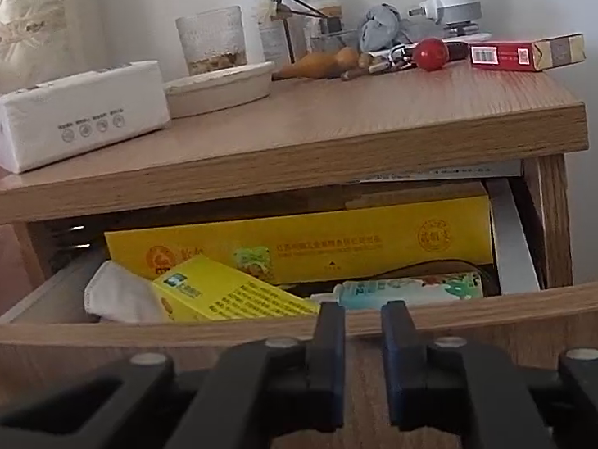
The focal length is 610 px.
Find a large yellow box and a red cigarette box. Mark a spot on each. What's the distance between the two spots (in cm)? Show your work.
Large yellow box: at (298, 242), depth ≈ 36.6 cm
Red cigarette box: at (525, 52), depth ≈ 41.9 cm
Difference in the image plane ≈ 20.1 cm
Depth difference = 41.9 − 36.6 = 5.3 cm
Straight-line distance = √(difference in the image plane² + depth difference²) = √(20.1² + 5.3²) = 20.8 cm
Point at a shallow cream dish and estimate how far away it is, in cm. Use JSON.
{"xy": [216, 89], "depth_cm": 52.2}
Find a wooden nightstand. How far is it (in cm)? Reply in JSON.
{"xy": [317, 145], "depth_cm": 31.4}
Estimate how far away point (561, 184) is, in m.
0.32
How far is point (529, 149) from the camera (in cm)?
30.0
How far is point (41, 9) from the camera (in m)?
0.65
